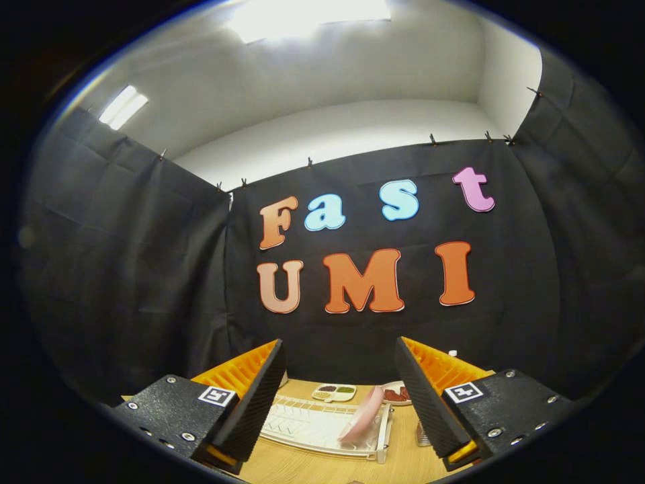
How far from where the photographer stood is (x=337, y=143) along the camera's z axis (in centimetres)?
153.7

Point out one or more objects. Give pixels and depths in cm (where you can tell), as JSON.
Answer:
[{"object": "round plate", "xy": [396, 394], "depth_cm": 53.1}, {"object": "small divided dish", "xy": [334, 391], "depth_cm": 64.7}, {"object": "pink plate", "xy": [363, 415]}, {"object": "white wire dish rack", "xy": [305, 425]}]

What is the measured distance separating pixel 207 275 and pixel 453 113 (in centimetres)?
230.1

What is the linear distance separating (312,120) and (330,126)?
250 mm

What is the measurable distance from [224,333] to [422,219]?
1.204 metres

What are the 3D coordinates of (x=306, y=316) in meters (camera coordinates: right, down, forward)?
(-0.076, 0.386, 0.949)

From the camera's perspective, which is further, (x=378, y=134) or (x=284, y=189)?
(x=378, y=134)

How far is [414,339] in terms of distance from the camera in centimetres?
73.8

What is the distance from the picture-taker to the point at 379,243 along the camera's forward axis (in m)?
0.920

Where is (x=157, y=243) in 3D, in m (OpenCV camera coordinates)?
(-0.866, -0.006, 0.915)

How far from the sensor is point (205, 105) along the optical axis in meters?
1.597

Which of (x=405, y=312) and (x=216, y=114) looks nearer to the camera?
(x=405, y=312)

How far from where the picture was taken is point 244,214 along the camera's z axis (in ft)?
4.295

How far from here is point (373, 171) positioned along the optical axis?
1.040m

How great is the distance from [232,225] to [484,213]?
1394 millimetres

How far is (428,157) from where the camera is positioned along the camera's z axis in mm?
945

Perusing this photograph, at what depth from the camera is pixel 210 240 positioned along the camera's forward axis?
1219 millimetres

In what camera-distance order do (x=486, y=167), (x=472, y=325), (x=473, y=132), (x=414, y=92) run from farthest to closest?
(x=414, y=92), (x=473, y=132), (x=486, y=167), (x=472, y=325)
